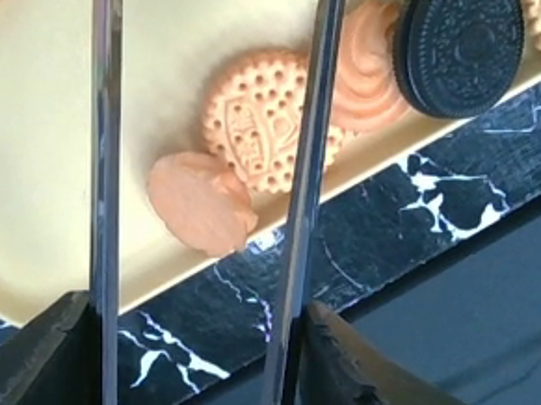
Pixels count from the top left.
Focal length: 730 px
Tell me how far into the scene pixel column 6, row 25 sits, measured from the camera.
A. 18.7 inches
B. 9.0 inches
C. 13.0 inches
B
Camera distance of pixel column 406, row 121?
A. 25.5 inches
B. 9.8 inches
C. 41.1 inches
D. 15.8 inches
B
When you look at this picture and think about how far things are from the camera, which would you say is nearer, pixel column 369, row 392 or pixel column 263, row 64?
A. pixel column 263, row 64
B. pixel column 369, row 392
B
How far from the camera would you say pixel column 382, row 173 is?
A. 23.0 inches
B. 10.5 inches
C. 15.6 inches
B
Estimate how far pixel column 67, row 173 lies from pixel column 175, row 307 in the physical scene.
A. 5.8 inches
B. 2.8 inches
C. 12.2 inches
B
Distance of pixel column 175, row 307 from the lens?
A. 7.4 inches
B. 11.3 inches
B
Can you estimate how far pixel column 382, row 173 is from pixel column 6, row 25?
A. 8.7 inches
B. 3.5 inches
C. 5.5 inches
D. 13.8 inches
C
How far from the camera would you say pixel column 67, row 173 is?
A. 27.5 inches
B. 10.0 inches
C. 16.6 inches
B
